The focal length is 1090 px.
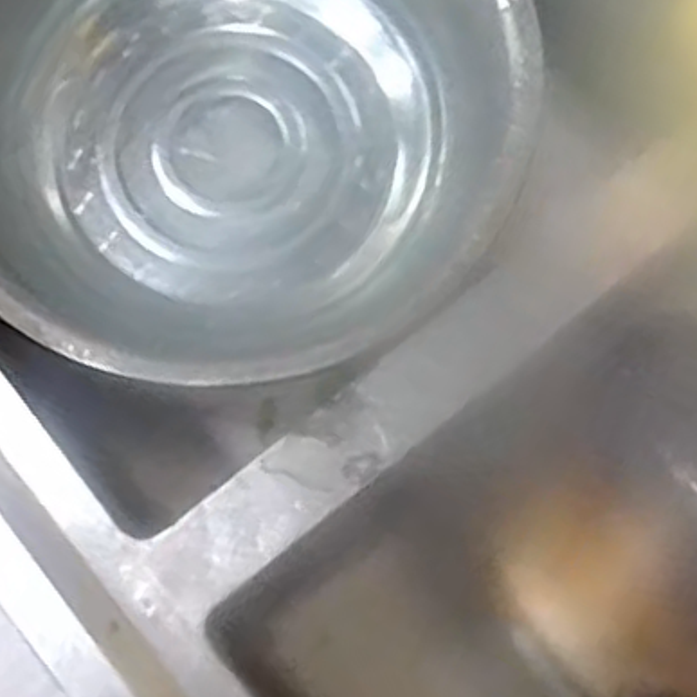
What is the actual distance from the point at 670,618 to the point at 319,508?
0.669ft

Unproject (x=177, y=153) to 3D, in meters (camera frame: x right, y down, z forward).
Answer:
(-0.146, -0.165, 0.929)

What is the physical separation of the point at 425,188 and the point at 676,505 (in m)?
0.39

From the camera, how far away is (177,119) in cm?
93.5

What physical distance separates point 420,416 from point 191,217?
1.205 ft

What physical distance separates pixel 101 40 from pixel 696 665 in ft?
2.22

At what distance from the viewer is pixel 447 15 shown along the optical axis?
87.6 cm

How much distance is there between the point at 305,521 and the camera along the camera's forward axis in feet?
2.05

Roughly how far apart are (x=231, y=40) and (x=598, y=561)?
567 mm

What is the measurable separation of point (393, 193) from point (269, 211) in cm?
10.6

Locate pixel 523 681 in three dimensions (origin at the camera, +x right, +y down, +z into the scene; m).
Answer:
(0.142, 0.272, 0.881)

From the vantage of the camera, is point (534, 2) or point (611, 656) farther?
point (534, 2)

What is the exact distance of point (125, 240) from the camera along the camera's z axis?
90.2 centimetres

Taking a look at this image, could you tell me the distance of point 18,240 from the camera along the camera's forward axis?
837 mm

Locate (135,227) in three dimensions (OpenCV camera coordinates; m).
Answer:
(-0.178, -0.100, 0.907)

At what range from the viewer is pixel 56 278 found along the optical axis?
2.744 ft

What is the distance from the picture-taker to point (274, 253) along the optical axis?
0.92m

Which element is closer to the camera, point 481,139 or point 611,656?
point 611,656

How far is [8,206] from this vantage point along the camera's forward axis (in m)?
0.85

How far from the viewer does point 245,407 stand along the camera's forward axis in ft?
2.94
